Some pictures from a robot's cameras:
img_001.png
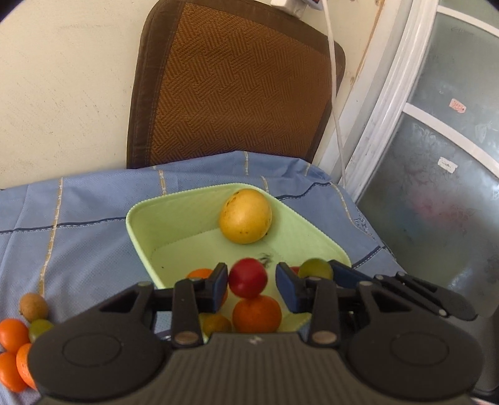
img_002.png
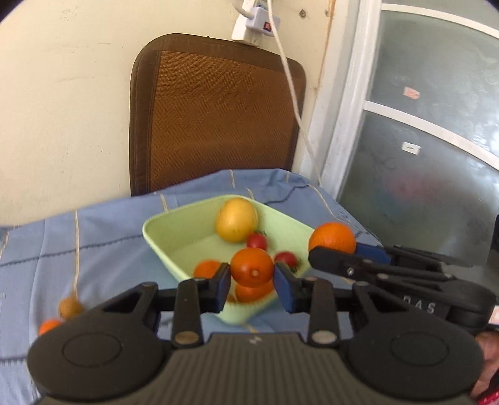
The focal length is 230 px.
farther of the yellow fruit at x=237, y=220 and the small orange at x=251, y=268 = The yellow fruit.
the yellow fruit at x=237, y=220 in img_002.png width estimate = 0.061 m.
